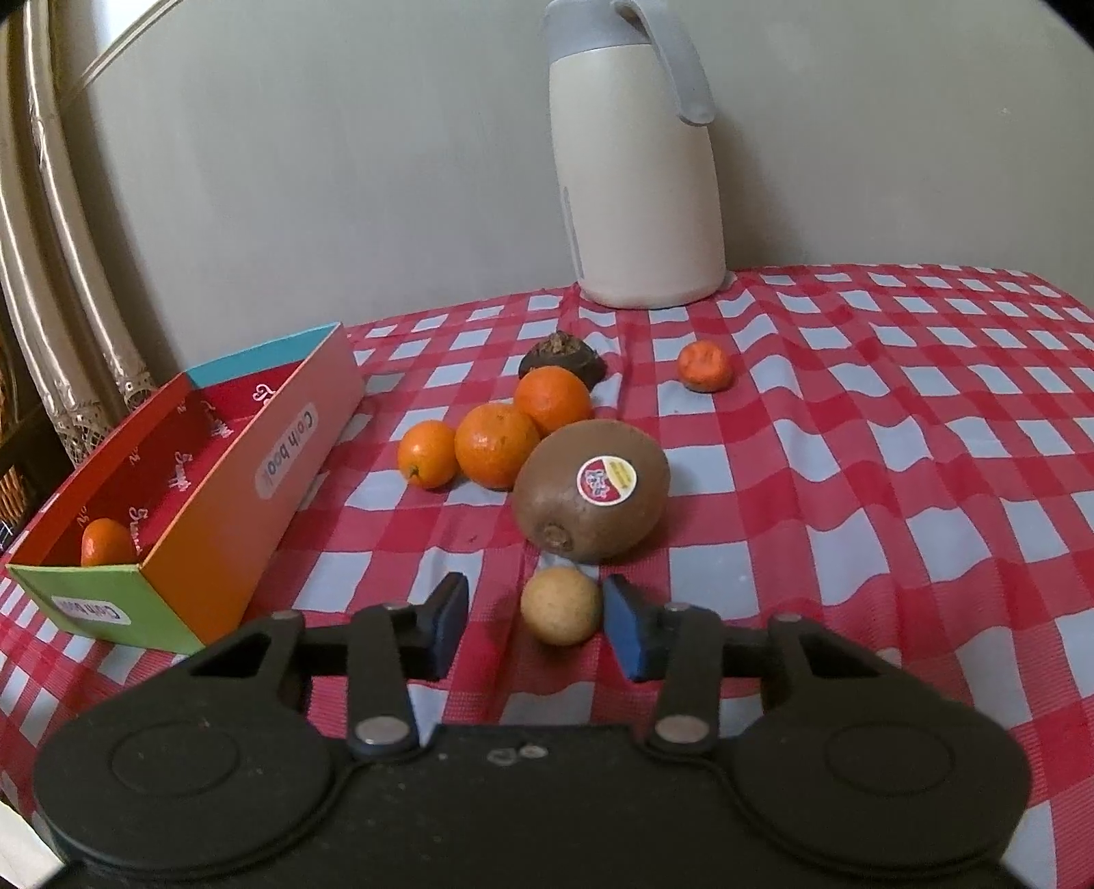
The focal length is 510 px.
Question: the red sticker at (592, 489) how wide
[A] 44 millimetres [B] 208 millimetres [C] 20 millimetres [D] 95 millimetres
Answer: [C] 20 millimetres

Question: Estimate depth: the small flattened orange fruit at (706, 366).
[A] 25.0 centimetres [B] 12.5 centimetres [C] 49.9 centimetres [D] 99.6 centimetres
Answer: [A] 25.0 centimetres

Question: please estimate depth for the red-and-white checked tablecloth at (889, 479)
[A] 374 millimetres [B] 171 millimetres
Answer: [B] 171 millimetres

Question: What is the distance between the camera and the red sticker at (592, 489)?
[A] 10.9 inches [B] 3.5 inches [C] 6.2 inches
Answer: [C] 6.2 inches

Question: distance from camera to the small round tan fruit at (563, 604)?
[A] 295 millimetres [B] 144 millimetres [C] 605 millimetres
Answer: [B] 144 millimetres

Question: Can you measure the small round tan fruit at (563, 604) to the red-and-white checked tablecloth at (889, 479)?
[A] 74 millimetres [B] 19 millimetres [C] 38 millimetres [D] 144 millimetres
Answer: [D] 144 millimetres

